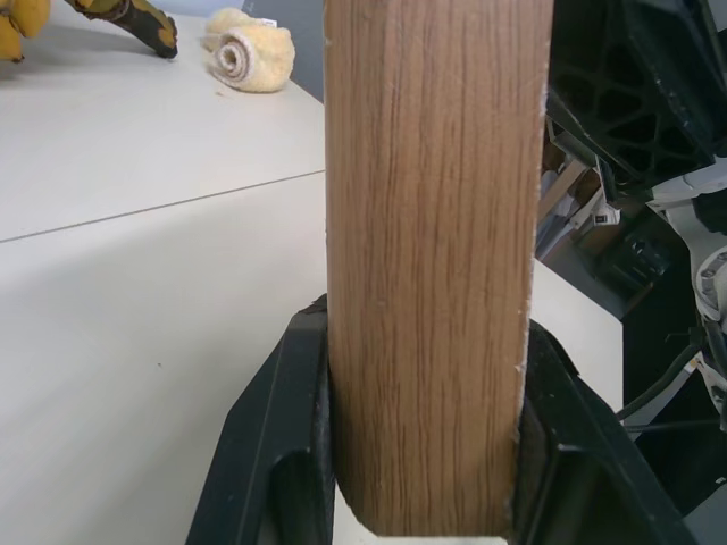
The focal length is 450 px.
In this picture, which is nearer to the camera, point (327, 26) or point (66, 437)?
point (327, 26)

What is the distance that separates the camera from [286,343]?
7.6cm

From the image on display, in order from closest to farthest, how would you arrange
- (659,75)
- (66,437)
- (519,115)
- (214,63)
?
(519,115)
(659,75)
(66,437)
(214,63)

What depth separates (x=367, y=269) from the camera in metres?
0.064

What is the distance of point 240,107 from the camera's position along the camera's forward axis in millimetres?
542

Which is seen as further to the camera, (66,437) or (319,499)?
(66,437)

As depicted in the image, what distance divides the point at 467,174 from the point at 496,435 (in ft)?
0.126

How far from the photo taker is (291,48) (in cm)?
62.5

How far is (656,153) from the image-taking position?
10.3 centimetres

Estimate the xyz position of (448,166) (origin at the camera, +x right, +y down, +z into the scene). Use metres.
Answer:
(0.012, -0.015, 0.061)

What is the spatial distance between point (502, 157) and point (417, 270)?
0.77 inches

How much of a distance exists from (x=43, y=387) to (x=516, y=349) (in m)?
0.214

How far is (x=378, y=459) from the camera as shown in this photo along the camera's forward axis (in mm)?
68

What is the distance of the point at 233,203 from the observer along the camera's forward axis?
14.83 inches

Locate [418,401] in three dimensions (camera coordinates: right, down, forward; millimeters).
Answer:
(8, 18, 65)

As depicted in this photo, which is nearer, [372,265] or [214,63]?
[372,265]

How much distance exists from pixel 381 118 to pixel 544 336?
4.8 cm

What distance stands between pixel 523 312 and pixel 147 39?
58.7 centimetres

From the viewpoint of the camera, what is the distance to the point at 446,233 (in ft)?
0.203

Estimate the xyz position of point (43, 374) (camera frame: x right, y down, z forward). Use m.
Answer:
(-0.144, 0.044, 0.202)

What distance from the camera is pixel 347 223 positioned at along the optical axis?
66mm

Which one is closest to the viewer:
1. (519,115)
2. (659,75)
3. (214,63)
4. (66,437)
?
(519,115)
